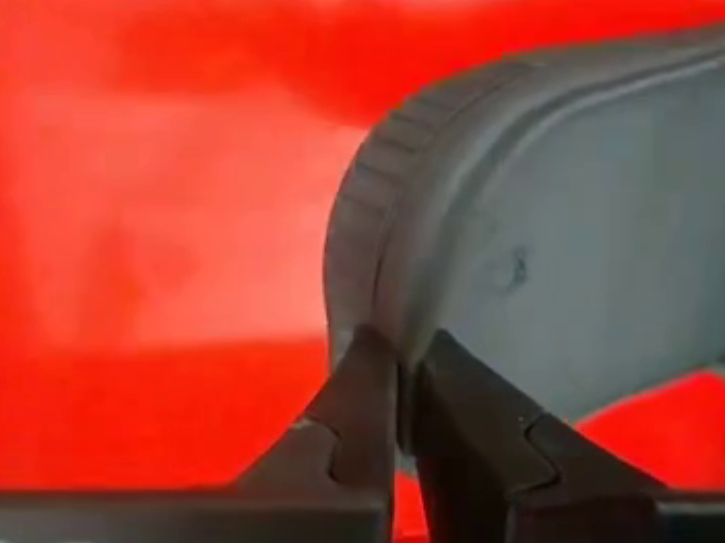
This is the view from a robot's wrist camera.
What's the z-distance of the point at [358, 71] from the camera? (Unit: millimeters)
241 millimeters
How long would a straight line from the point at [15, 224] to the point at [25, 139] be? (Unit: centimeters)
3.2 centimeters
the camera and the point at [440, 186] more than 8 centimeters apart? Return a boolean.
True
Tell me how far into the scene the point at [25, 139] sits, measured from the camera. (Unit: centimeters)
22.9 centimeters
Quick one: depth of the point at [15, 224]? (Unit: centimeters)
24.0 centimeters
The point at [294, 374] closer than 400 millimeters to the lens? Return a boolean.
True
